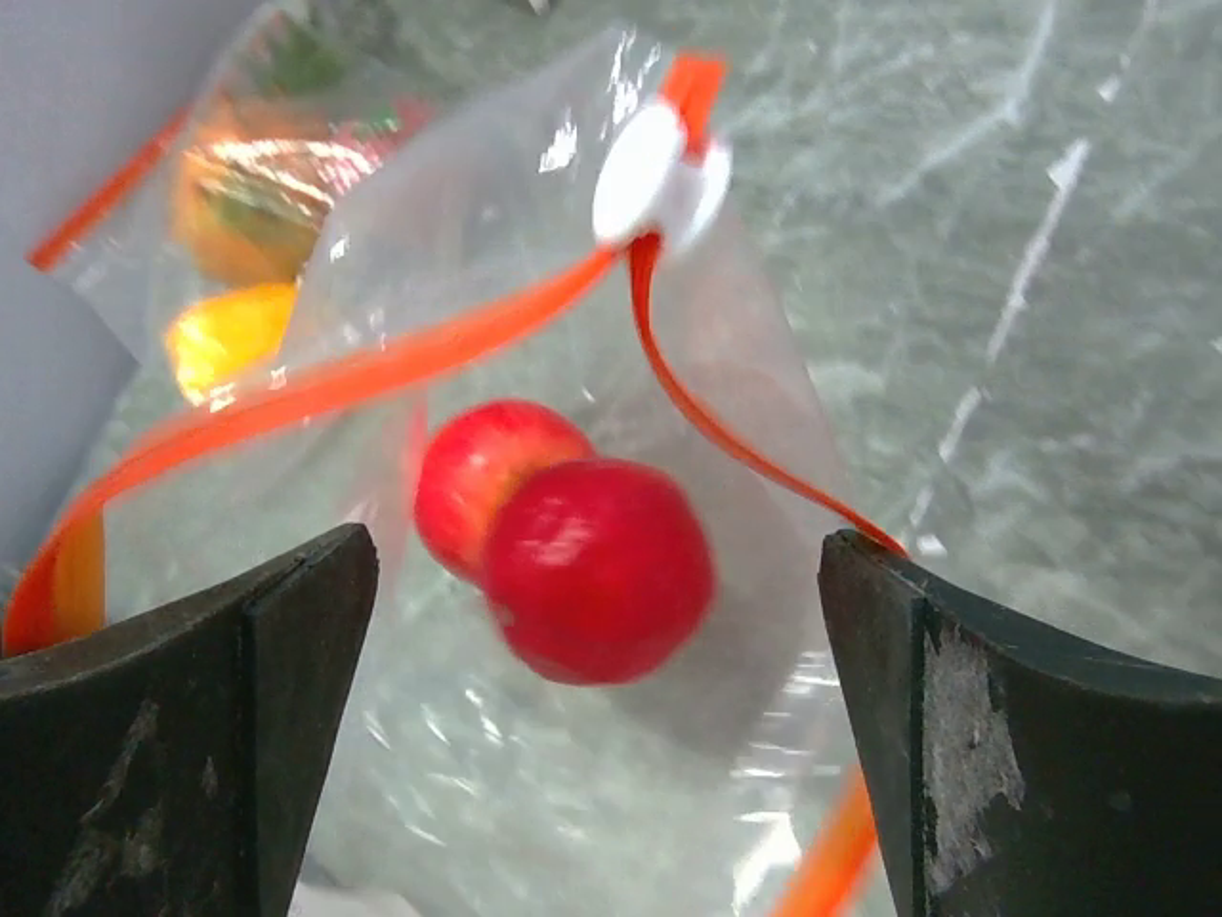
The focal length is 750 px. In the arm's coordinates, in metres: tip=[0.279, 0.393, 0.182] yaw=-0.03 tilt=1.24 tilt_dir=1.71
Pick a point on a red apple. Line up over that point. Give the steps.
Red apple: at (600, 577)
Spot straight below the gripper: (796, 618)
Offset right in the picture ~ -0.035 m
Offset up in the picture ~ 0.004 m
Picture right, in the arm's axes = (cos(yaw), sin(yaw)) = (cos(-0.03), sin(-0.03)) = (1.000, -0.030)
Picture up, in the arm's axes = (-sin(yaw), cos(yaw)) = (0.030, 1.000)
Move = offset right * picture right + offset up * picture up = -0.035 * (1.000, -0.030) + 0.004 * (0.030, 1.000) = (-0.035, 0.005) m
Goal = tip + move = (0.279, 0.393) + (-0.035, 0.005) = (0.244, 0.398) m
Distance to move = sqrt((-0.035)**2 + 0.005**2) = 0.035 m
Lined up before the move (within 0.02 m)? 0.035 >= 0.02, so no
